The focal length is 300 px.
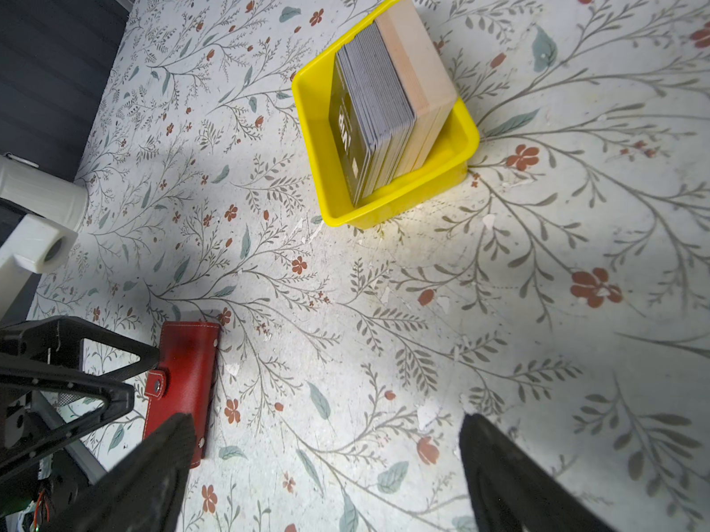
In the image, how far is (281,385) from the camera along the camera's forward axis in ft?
0.720

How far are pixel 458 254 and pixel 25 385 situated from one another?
25.0cm

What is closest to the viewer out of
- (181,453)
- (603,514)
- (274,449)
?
(181,453)

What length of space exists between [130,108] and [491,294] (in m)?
0.575

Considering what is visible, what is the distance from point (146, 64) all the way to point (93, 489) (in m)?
0.598

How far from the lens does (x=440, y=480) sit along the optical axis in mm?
165

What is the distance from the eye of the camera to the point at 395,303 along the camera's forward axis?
0.643 feet

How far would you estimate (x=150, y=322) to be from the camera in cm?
30.8

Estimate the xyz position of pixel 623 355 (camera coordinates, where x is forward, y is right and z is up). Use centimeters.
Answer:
(14.6, 12.0, -3.7)

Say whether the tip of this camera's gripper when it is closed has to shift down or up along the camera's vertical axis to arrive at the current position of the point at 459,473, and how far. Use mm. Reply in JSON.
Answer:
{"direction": "down", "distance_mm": 52}

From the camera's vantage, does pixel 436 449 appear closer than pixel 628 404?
No

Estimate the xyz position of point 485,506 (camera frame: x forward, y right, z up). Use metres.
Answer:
(0.087, 0.035, -0.062)

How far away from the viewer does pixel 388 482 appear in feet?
0.576

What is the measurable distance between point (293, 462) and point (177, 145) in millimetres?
359

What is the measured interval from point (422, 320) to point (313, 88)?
0.592ft

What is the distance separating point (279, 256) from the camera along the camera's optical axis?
246mm

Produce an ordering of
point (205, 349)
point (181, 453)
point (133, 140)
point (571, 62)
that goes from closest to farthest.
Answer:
point (181, 453)
point (571, 62)
point (205, 349)
point (133, 140)

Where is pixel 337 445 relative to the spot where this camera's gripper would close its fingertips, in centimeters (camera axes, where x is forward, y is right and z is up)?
(9.7, -0.5, -5.8)

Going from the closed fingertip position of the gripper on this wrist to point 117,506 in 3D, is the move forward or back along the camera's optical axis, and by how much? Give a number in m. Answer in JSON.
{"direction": "back", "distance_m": 0.036}

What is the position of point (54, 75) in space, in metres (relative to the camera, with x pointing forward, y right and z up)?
(0.502, -0.559, 0.331)

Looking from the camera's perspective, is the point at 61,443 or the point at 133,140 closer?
the point at 61,443

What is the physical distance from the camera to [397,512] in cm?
17.1

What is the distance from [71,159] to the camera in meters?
0.529

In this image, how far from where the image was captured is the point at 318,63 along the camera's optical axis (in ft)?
0.711

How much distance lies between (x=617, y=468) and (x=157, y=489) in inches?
6.98

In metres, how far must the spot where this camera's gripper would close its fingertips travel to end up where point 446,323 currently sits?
0.105

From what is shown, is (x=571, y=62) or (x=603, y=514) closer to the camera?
(x=603, y=514)
